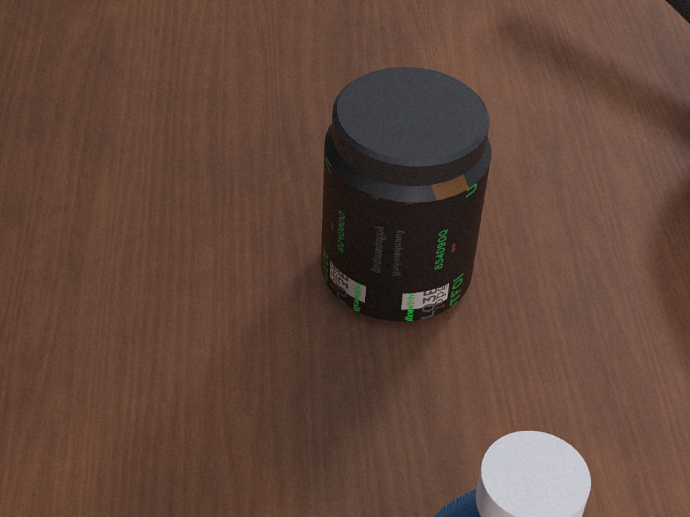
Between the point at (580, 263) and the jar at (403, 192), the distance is 14 cm.
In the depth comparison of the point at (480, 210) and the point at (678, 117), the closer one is the point at (480, 210).
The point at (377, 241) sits 54 cm from the camera.
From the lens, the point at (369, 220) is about 53 cm away.
